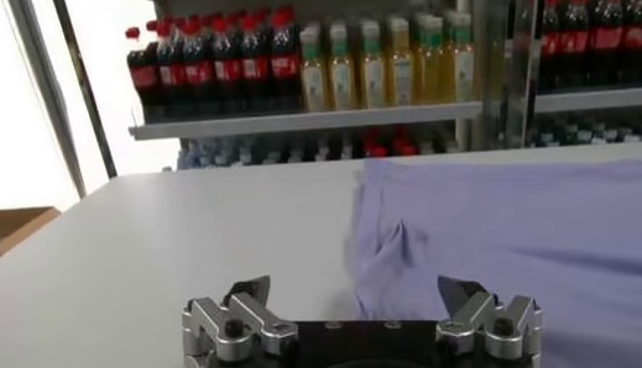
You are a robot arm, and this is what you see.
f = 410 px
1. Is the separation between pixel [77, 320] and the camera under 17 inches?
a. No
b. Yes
b.
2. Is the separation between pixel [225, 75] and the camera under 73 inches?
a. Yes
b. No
a.
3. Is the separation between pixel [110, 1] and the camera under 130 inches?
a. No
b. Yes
b.
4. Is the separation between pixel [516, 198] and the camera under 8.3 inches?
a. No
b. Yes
a.
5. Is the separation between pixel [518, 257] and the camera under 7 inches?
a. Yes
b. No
b.
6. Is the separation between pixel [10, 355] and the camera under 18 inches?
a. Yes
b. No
a.
